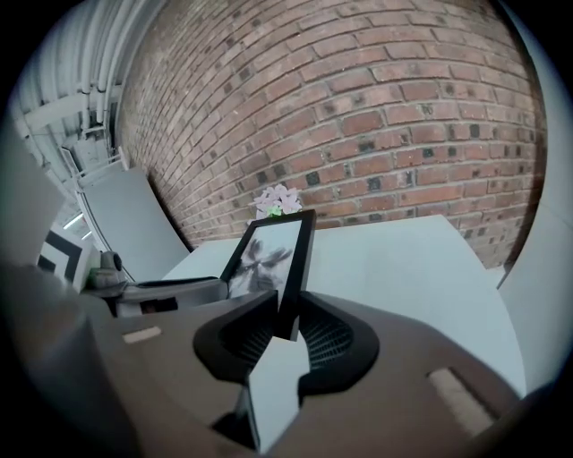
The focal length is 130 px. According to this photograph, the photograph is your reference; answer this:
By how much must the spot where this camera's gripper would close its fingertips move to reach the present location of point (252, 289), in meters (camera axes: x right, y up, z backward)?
(-0.031, -0.015, -0.027)

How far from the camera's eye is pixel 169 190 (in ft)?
2.489

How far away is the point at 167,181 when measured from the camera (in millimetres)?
716

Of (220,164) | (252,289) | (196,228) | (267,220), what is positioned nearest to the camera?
(252,289)

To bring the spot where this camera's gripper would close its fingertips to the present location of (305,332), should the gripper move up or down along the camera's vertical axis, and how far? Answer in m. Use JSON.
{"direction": "down", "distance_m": 0.035}

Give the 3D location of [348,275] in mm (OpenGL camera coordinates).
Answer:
(124, -104, -257)

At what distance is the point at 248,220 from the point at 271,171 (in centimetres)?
26.5

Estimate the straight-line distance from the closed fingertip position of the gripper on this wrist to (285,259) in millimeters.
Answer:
38

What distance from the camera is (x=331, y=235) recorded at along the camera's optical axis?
0.404 m

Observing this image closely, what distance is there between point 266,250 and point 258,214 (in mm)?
189

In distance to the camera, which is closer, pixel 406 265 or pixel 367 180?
pixel 406 265

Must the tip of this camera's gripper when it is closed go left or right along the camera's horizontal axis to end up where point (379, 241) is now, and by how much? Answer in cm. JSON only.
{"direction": "right", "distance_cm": 23.5}

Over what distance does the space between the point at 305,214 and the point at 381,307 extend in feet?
0.648

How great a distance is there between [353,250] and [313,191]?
0.713 ft

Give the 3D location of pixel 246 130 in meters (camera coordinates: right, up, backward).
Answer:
(-0.140, 0.320, -0.387)

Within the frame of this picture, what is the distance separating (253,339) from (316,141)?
1.394 ft

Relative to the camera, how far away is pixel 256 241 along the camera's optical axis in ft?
0.565

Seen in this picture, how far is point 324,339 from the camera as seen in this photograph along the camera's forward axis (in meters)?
0.072

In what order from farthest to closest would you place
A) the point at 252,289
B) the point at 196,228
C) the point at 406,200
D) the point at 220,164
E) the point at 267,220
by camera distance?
the point at 196,228
the point at 220,164
the point at 406,200
the point at 267,220
the point at 252,289

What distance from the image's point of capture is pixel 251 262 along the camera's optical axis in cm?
15.3

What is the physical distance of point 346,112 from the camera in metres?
0.271

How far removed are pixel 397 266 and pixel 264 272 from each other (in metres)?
0.261

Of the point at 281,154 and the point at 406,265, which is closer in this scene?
the point at 406,265

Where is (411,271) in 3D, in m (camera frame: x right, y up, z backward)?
(0.234, -0.088, -0.199)

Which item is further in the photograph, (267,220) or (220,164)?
(220,164)

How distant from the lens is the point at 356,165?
13.20 inches

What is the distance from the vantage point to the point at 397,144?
264 millimetres
